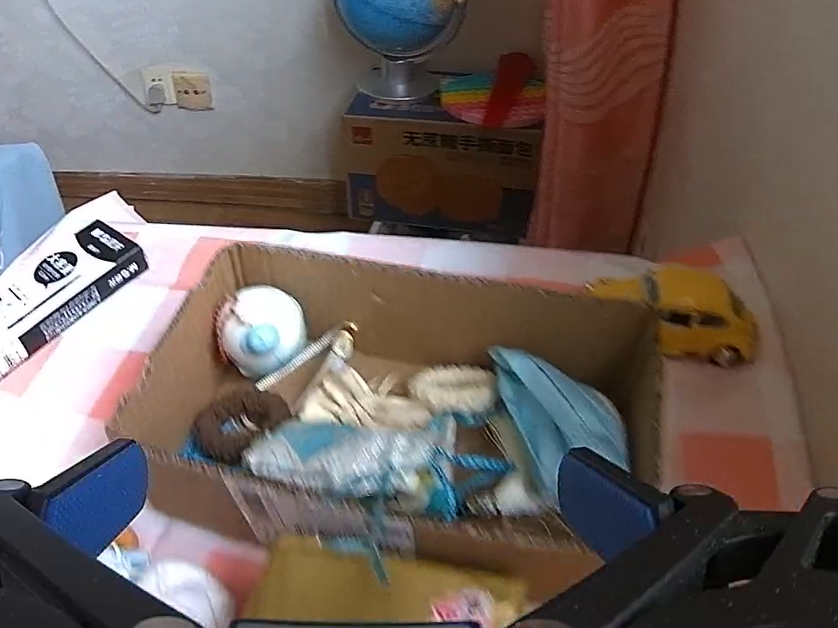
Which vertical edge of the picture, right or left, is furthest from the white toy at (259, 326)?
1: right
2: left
1
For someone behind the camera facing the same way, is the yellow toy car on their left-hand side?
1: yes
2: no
2
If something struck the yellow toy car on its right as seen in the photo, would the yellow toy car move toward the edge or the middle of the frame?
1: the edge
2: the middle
2
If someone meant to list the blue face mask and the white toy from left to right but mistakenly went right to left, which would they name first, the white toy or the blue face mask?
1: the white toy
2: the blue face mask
2
